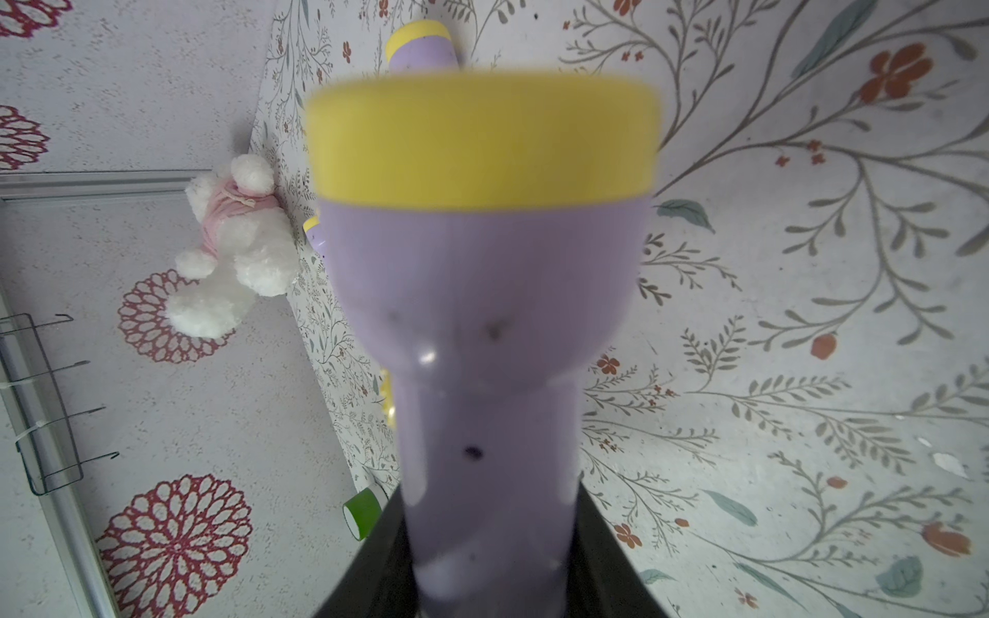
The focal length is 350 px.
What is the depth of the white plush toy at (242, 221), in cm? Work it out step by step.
Real size ≈ 25.3 cm
Edge pixels: (224, 334), (254, 154)
Apparent size = √((254 - 224)² + (334 - 154)²) = 182 px
Distance = focal length · real size / apparent size = 350 · 25.3 / 182 = 48.7 cm
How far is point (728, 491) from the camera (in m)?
0.190
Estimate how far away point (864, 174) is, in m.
0.127
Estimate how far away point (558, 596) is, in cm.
7.5
